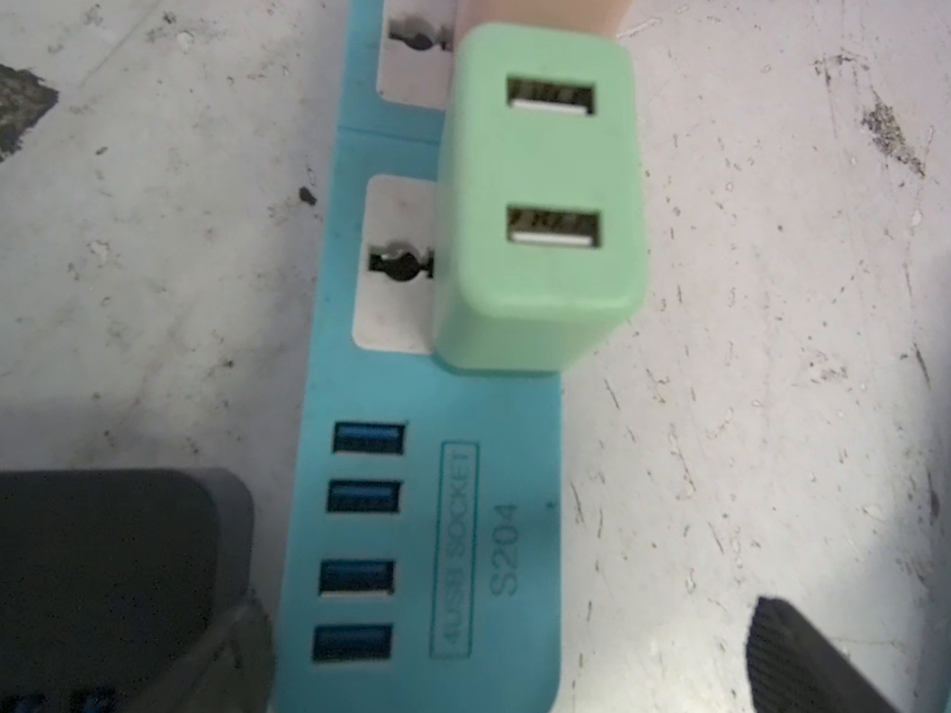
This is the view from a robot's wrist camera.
- How far must the end effector move forward until its tips are level with the blue power strip at pixel (x=417, y=633)? Answer in inches.
- 0.3 in
- To get my fingers lined up with the blue power strip at pixel (x=417, y=633), which way and how far do I move sideways? Answer in inches.
- Left by 0.7 in
- Does pointing the jaws straight at the green plug at pixel (x=542, y=247) require an upward or a downward shift in the gripper camera image?
- Up
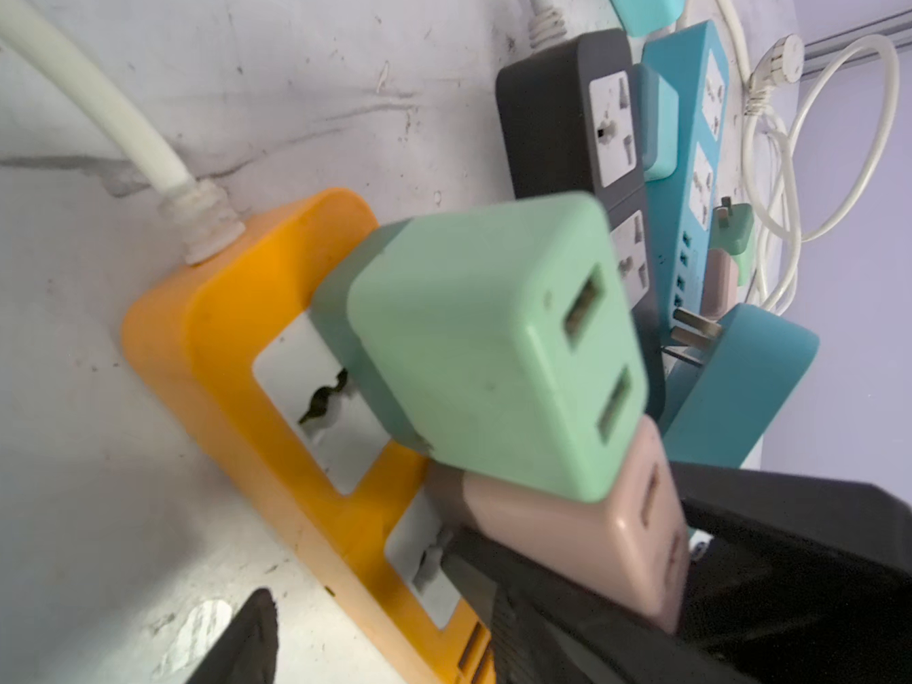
- To get my fingers lined up with the green USB charger at pixel (x=487, y=309), which way and how far do I move sideways? Answer in inches.
- Right by 0.5 in
- Does pointing the jaws straight at the orange socket strip at pixel (x=197, y=329) require an upward or a downward shift in the gripper camera image?
- Up
